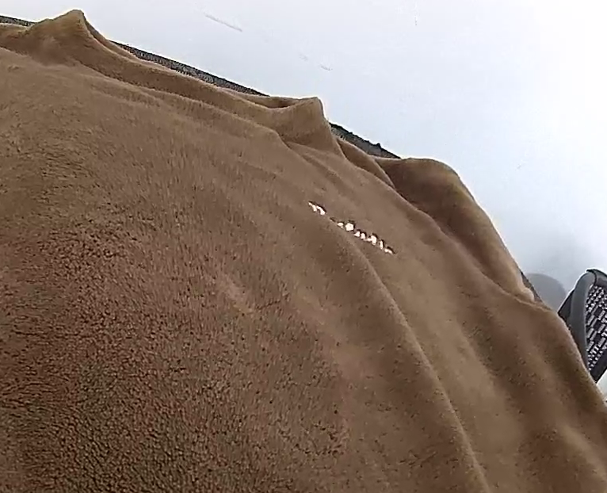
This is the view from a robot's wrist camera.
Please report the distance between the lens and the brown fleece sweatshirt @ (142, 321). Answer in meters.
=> 0.139 meters
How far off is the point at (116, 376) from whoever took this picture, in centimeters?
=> 12.0 centimeters
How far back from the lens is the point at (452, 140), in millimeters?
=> 602 millimeters
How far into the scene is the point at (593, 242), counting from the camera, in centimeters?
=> 79.1 centimeters
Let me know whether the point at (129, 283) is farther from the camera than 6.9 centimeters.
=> yes
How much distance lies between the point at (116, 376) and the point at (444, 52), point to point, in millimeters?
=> 530 millimeters
